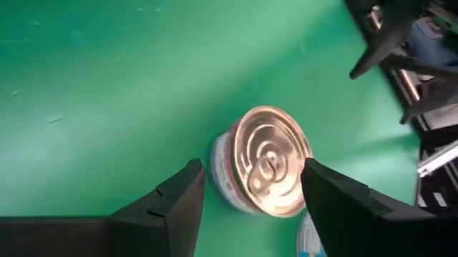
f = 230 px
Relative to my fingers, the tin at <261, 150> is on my right.
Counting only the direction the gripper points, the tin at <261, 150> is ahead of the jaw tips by 0.064 meters.
